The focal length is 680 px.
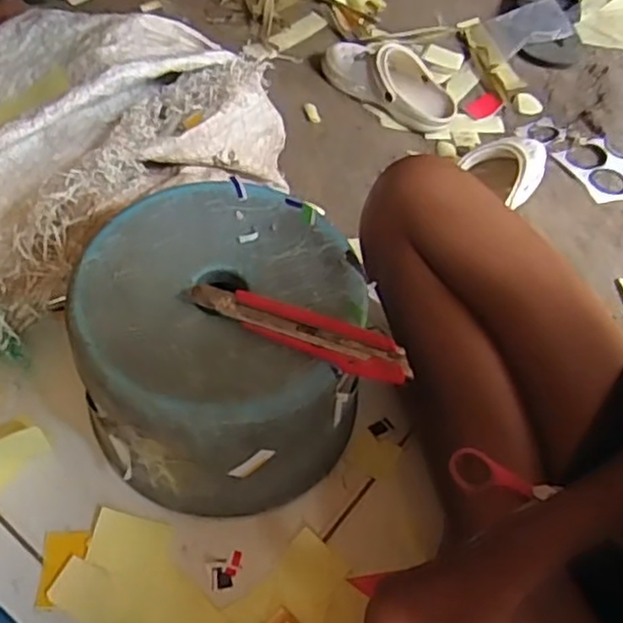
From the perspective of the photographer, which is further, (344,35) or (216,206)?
(344,35)

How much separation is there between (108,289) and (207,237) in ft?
0.29

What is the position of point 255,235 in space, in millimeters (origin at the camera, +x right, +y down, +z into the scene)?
(-45, -61, 547)

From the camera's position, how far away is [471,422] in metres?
0.56

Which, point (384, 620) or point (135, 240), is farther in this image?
point (135, 240)

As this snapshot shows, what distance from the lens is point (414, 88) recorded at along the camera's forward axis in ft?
3.60

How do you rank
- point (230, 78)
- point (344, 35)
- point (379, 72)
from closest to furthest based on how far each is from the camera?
point (230, 78)
point (379, 72)
point (344, 35)

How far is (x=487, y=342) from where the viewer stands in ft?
1.84

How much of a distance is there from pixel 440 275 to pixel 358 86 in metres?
0.61

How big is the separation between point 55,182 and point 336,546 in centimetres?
40.0

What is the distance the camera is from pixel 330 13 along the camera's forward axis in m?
1.26

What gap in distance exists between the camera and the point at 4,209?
627 mm

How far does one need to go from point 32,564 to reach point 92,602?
0.06 metres

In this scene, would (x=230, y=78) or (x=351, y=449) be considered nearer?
(x=351, y=449)

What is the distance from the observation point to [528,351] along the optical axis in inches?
23.12

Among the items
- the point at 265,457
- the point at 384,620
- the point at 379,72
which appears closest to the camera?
the point at 384,620

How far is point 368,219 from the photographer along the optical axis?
0.62 metres

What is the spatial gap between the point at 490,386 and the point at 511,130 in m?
0.68

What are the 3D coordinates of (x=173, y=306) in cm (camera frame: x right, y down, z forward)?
(-10.3, -0.4, 50.6)

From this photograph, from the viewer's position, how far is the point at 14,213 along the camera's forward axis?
2.058 feet

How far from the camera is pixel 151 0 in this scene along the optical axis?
1240 mm

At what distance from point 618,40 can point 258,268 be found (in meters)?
1.02

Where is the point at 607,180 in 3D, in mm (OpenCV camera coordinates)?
(431, -191, 1002)
